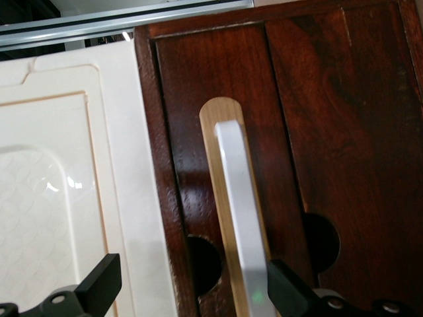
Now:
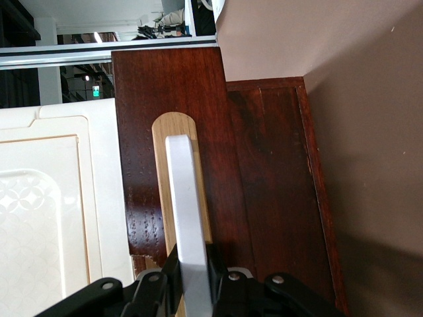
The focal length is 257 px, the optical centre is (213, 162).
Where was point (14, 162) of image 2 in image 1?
[7, 134]
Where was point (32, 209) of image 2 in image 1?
[33, 195]
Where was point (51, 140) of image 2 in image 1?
[51, 101]
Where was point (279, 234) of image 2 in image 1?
[382, 224]
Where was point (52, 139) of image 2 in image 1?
[53, 99]
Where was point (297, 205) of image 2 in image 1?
[409, 179]
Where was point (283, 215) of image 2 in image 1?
[387, 195]
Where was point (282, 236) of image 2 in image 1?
[387, 227]
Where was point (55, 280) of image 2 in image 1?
hidden
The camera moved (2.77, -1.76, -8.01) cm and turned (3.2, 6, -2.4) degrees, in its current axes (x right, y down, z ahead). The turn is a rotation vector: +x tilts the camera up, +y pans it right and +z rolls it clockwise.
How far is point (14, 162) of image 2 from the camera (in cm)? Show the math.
Same point in image 1: (7, 134)
Lens distortion: small
Corrected for the turn = (7, 134) rotated by (-3.2, -6, 2.4) degrees = (-39, 136)
Shift in x = -39 - 14 = -53 px
Pixels from centre = -39 - 213 = -252 px
Depth = (focal length * move right - pixels from centre * move ahead) / shift = (257 * 2.77 - (-252) * (-8.01)) / (-53) = (711.89 - 2018.52) / (-53) = -1306.63 / (-53) = 24.7 cm
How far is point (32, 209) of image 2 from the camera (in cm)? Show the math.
Same point in image 1: (33, 195)
Lens distortion: small
Corrected for the turn = (33, 195) rotated by (-3.2, -6, 2.4) degrees = (-14, 204)
Shift in x = -14 - 32 = -46 px
Pixels from centre = -14 - 213 = -227 px
Depth = (focal length * move right - pixels from centre * move ahead) / shift = (257 * 2.77 - (-227) * (-8.01)) / (-46) = (711.89 - 1818.27) / (-46) = -1106.38 / (-46) = 24.1 cm
